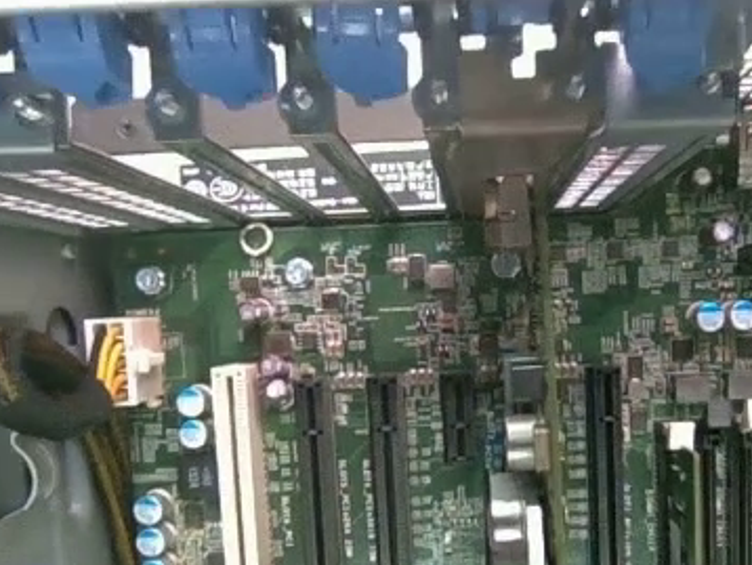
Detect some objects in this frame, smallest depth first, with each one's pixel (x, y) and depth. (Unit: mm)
1. blue plastic latch: [225, 55]; 109 mm
2. blue plastic latch: [87, 57]; 110 mm
3. blue plastic latch: [358, 49]; 111 mm
4. blue capacitor: [708, 316]; 228 mm
5. blue capacitor: [154, 507]; 229 mm

